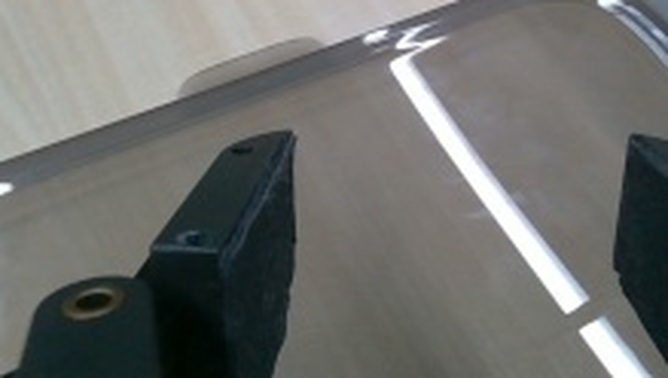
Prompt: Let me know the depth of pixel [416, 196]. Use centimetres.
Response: 17.6

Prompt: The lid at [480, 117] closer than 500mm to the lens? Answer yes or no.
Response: yes

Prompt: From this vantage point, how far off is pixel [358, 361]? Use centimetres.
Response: 15.8

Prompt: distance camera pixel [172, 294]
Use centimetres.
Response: 7.3

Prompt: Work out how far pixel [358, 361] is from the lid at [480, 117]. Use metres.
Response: 0.076

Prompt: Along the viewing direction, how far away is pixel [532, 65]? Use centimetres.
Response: 19.4

